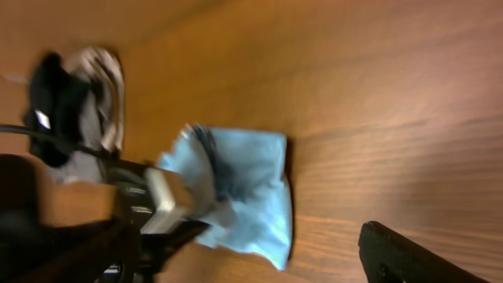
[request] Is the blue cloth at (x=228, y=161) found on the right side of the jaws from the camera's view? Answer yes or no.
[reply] No
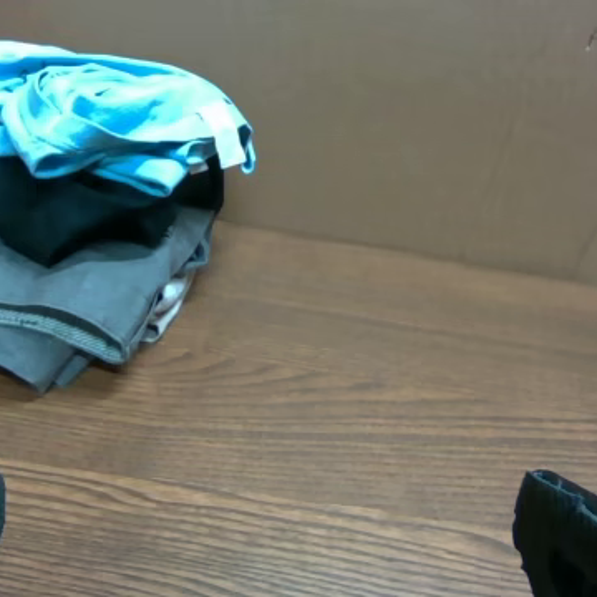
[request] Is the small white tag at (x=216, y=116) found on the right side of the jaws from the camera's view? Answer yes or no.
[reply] No
